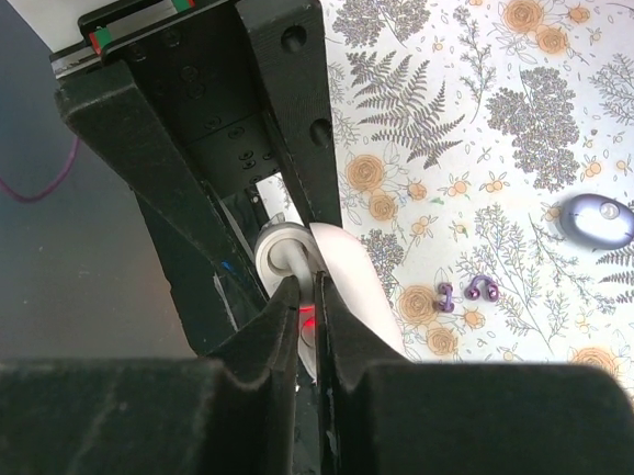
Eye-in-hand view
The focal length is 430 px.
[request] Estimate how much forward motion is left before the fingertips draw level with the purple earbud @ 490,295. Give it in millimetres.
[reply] 142 millimetres
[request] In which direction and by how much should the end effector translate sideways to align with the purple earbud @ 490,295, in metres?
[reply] 0.177 metres to the right
